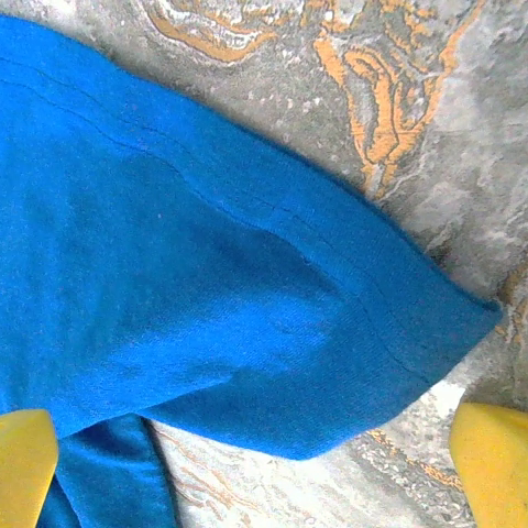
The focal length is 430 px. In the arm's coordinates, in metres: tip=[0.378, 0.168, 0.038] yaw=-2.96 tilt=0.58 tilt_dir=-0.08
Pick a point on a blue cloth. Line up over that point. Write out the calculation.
Blue cloth: pixel (132, 261)
Going straight down, the gripper lands at: (292, 386)
Gap right in the image: about -0.046 m
Gap up in the image: about 0.029 m
Image right, in the arm's axes = (cos(yaw), sin(yaw)) = (cos(-2.96), sin(-2.96)) = (-0.984, -0.181)
Image up, in the arm's axes = (-sin(yaw), cos(yaw)) = (0.181, -0.984)
Move = gap right * image right + gap up * image up = -0.046 * (-0.984, -0.181) + 0.029 * (0.181, -0.984) = (0.051, -0.020) m
New position = tip + move = (0.378, 0.168) + (0.051, -0.020) = (0.429, 0.148) m
Length of the move = sqrt(0.051^2 + (-0.020)^2) = 0.055 m
Lined up before moving (within 0.02 m)? 0.055 >= 0.02, so no
